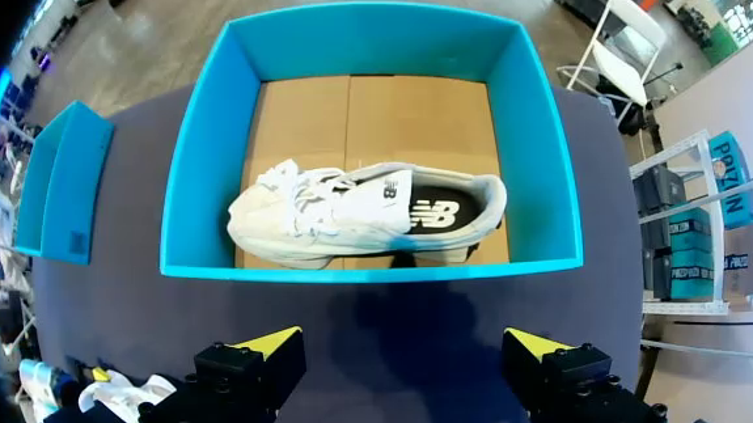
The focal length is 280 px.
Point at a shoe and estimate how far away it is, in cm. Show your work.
Pixel: (300, 219)
Endpoints: (365, 255), (367, 168)
Size in the image = √((367 − 365)² + (255 − 168)²) = 87 px
Real size ≈ 7.6 cm
Depth = focal length × real size ÷ size in the image = 280 × 7.6 ÷ 87 = 24.5 cm
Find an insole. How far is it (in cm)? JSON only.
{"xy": [440, 211], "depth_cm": 28.8}
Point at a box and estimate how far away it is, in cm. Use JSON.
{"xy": [341, 38], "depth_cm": 28.1}
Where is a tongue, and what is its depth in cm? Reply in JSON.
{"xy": [376, 202], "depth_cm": 21.7}
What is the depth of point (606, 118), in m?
0.42
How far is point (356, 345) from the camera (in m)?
0.31
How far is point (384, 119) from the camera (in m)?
0.35
